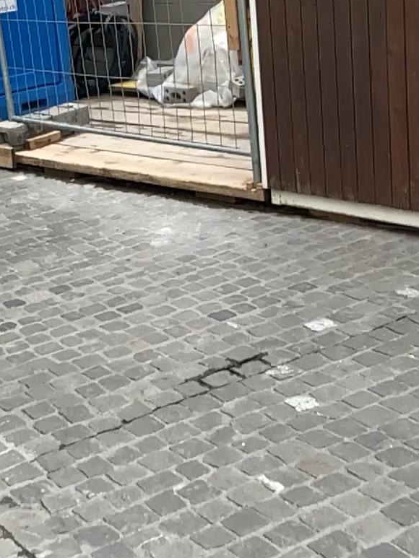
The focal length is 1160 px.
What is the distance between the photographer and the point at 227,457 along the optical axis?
3253 mm

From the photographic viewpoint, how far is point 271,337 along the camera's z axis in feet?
13.3

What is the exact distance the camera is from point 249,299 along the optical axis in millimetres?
4398

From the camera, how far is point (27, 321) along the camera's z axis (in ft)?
14.3

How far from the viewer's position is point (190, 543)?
9.35 feet

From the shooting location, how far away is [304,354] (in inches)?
153

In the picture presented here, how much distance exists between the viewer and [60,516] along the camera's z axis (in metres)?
3.01

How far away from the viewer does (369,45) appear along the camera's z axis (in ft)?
15.7

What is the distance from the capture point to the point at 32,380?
12.6ft
